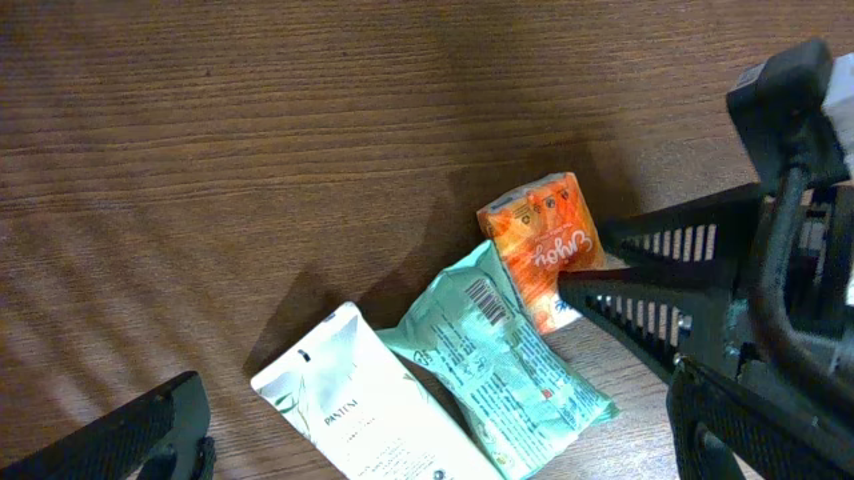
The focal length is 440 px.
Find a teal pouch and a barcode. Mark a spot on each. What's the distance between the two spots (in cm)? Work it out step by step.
Teal pouch: at (463, 334), depth ≈ 21.5 cm
Barcode: at (478, 291), depth ≈ 22.0 cm
Difference across the image ≈ 2.2 cm
Depth difference = 22.0 − 21.5 = 0.5 cm
Total distance = √(difference across the image² + depth difference²) = √(2.2² + 0.5²) = 2.3 cm
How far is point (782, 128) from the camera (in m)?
0.13
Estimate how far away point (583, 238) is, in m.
0.22
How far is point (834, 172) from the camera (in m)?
0.13
